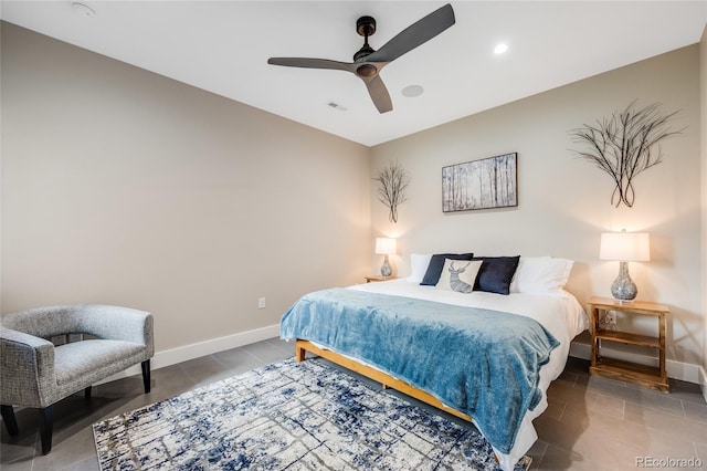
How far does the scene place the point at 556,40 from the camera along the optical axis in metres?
2.47

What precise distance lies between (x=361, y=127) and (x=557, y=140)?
2433mm

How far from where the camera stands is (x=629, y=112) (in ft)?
9.41

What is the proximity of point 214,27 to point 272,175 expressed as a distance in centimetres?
176

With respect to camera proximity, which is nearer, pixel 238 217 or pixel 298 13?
pixel 298 13

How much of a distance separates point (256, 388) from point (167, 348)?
45.6 inches

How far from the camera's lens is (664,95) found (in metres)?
2.71

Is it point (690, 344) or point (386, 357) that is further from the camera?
point (690, 344)

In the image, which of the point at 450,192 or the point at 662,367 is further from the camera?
the point at 450,192

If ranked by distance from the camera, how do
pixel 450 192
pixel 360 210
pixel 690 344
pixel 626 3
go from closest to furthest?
pixel 626 3 < pixel 690 344 < pixel 450 192 < pixel 360 210

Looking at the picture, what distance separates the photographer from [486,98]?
3508 millimetres

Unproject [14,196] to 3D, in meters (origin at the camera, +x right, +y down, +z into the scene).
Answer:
(-2.55, -0.30, 2.27)

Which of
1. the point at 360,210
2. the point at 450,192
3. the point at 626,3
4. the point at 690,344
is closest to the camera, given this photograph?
the point at 626,3

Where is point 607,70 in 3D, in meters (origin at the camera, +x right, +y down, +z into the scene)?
(2.48, -1.61, 2.95)

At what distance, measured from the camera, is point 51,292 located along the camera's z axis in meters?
2.41

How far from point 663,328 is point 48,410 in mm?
4334

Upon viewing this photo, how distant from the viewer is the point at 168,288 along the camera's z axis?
302 centimetres

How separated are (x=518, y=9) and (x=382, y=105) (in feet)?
3.76

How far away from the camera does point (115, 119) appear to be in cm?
272

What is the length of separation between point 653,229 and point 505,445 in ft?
8.46

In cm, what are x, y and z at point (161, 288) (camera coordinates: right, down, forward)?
(-189, 52, 297)

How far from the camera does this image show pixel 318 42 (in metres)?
2.48

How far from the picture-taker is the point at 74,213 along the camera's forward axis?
2512 millimetres
